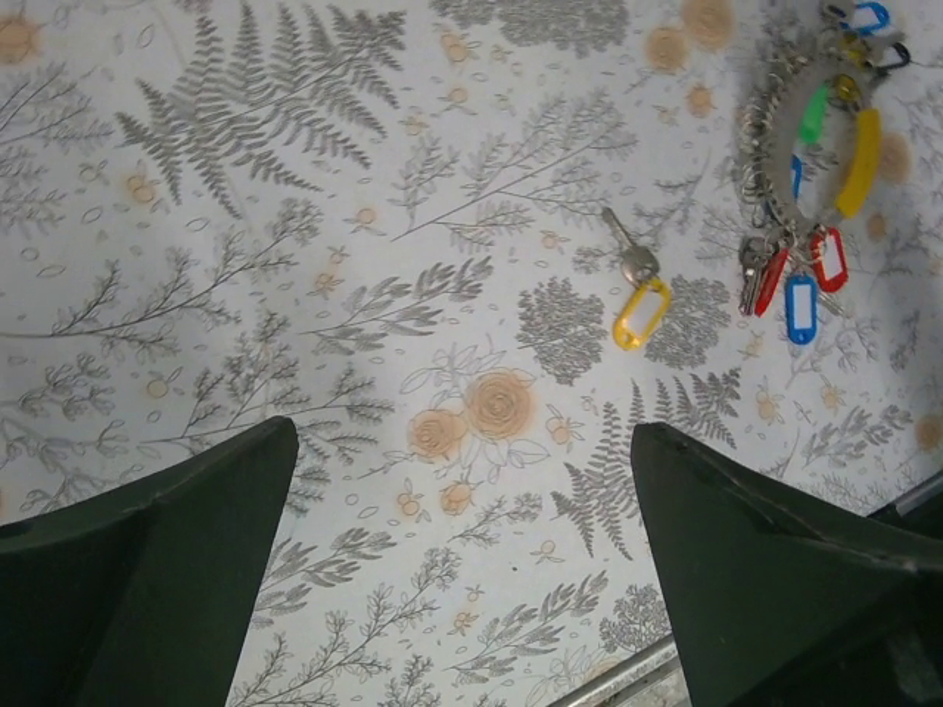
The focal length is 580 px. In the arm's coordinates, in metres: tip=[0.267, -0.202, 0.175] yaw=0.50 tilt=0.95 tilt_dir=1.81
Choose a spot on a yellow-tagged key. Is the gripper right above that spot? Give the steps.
Yellow-tagged key: at (646, 308)
Going straight down, the gripper lands at: (360, 404)
Gap right in the image ≈ 0.173 m
Gap up in the image ≈ 0.057 m
Image right, in the arm's axes = (cos(yaw), sin(yaw)) = (cos(0.50), sin(0.50)) = (0.878, 0.479)
Image up, in the arm's axes = (-sin(yaw), cos(yaw)) = (-0.479, 0.878)
Move = gap right · image right + gap up · image up = 0.173 · (0.878, 0.479) + 0.057 · (-0.479, 0.878) = (0.125, 0.133) m
New position = tip + move = (0.267, -0.202) + (0.125, 0.133) = (0.392, -0.069) m
Distance to move = √(0.125² + 0.133²) = 0.183 m
Lined up (within 0.02 m)? 0.183 ≥ 0.02, so no
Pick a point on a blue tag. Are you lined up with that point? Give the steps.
Blue tag: at (800, 286)
Going straight down, the gripper lands at: (360, 404)
Gap right in the image ≈ 0.296 m
Gap up in the image ≈ 0.079 m
Image right, in the arm's axes = (cos(yaw), sin(yaw)) = (cos(0.50), sin(0.50)) = (0.878, 0.479)
Image up, in the arm's axes = (-sin(yaw), cos(yaw)) = (-0.479, 0.878)
Move = gap right · image right + gap up · image up = 0.296 · (0.878, 0.479) + 0.079 · (-0.479, 0.878) = (0.222, 0.211) m
New position = tip + move = (0.267, -0.202) + (0.222, 0.211) = (0.489, 0.009) m
Distance to move = √(0.222² + 0.211²) = 0.306 m
Lined up (within 0.02 m)? 0.306 ≥ 0.02, so no
